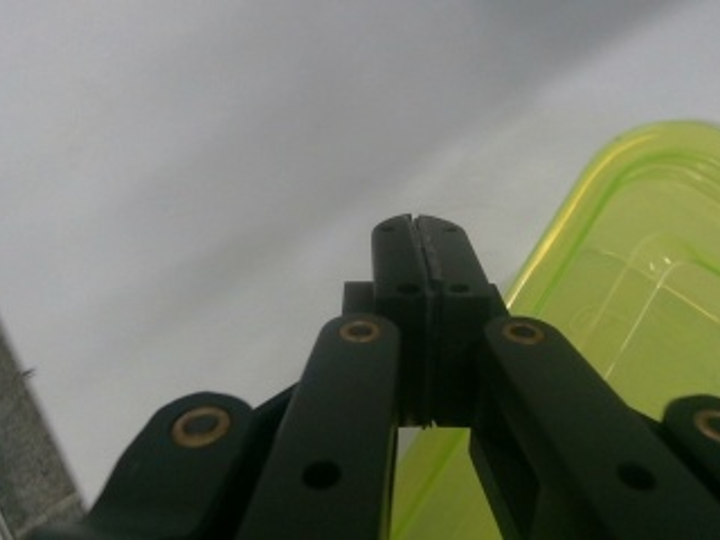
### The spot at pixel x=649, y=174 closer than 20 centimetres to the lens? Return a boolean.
True

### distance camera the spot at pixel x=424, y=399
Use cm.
9.0 centimetres

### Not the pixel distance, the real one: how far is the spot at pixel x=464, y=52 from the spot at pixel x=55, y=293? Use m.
0.149 metres

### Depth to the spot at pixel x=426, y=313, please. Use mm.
87 millimetres

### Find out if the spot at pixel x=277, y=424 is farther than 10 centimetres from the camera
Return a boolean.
False

